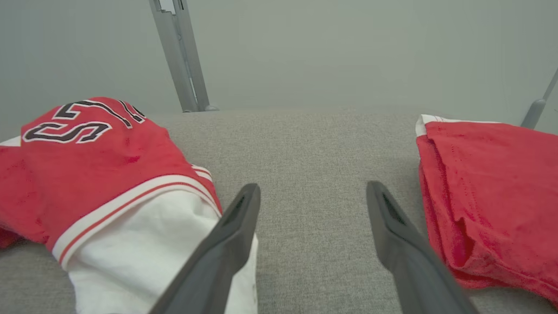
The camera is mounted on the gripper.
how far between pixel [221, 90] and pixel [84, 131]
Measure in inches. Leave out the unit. 20.4
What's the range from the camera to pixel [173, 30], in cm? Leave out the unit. 64.2
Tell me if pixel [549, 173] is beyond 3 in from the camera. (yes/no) Yes.
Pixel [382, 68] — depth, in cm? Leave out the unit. 68.6
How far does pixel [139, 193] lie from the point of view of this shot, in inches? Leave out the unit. 7.1
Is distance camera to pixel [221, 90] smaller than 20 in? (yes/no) No.
